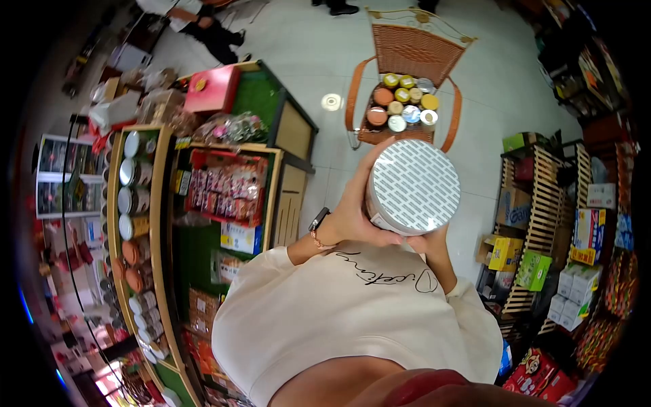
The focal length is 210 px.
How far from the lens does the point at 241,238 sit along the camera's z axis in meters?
0.930

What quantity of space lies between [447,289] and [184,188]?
1.068 meters

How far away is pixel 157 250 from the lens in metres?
0.571

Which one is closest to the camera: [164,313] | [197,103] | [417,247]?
[417,247]

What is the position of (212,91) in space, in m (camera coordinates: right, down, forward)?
(-0.672, -0.638, 0.911)

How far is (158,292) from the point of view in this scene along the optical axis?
0.560m

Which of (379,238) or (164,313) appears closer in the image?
(379,238)

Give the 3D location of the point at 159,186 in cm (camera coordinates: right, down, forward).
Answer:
(-61.1, -6.4, 55.4)

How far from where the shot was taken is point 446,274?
1.002ft

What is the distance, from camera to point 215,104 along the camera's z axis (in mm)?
914

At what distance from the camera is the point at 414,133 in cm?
98.9

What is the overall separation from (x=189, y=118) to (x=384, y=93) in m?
1.054

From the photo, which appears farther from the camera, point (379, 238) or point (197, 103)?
point (197, 103)

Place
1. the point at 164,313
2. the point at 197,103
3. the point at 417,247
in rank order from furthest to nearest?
the point at 197,103
the point at 164,313
the point at 417,247

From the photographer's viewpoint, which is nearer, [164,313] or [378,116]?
[164,313]

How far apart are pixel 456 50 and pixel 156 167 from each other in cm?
127.1

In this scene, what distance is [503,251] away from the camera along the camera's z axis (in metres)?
1.036

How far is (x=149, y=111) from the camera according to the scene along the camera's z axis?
101.9 centimetres

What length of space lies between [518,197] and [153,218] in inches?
82.34

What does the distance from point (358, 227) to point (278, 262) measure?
0.206 meters

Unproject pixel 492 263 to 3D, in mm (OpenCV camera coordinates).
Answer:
(1119, 408, 1072)

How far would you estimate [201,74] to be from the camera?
2.957 feet

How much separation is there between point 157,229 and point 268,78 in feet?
3.105
